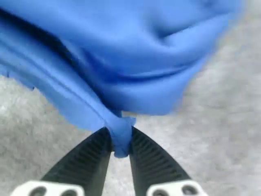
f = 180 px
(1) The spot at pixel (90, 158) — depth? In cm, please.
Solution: Approximately 9.7 cm.
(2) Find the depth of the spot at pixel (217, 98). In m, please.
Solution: It's about 0.165 m away.
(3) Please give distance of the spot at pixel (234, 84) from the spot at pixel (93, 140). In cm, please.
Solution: Just about 12.7 cm.
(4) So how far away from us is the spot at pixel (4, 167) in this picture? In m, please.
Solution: About 0.196 m from the camera.
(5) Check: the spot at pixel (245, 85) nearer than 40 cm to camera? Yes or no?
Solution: yes
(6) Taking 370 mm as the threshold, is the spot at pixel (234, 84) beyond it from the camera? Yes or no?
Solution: no
